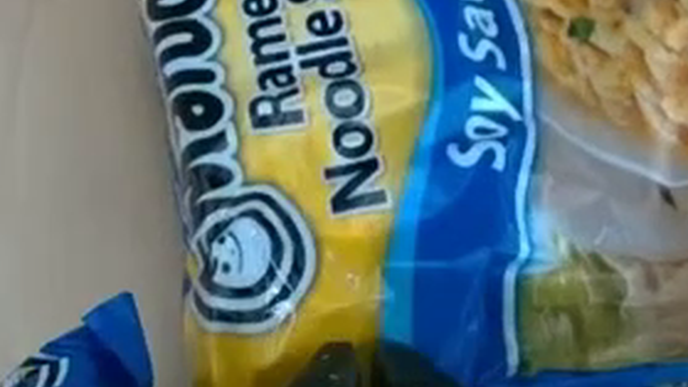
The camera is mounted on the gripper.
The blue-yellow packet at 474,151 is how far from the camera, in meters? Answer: 0.121 meters
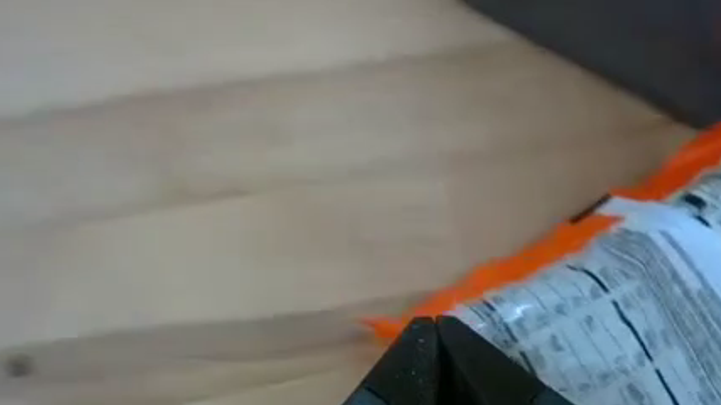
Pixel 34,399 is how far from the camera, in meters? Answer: 0.121 meters
